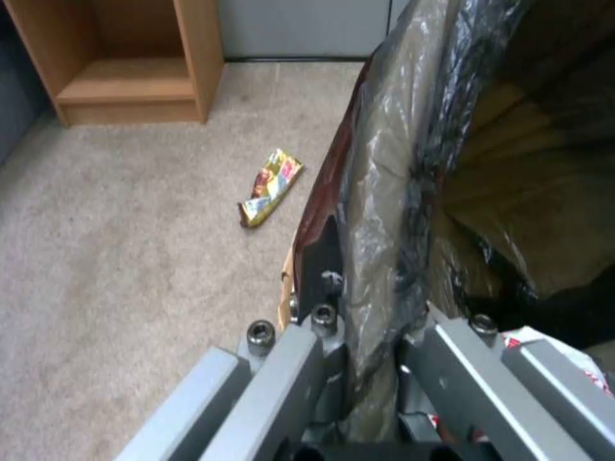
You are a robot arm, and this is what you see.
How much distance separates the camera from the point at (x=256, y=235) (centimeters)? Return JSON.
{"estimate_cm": 63.7}
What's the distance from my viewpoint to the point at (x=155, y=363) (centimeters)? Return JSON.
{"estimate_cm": 48.9}
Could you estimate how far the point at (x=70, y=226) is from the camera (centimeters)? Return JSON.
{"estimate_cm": 65.6}
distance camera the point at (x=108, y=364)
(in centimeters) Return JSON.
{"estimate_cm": 48.8}
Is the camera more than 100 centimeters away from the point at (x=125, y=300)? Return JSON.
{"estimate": false}
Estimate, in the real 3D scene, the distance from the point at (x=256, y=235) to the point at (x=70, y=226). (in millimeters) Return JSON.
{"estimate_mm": 397}
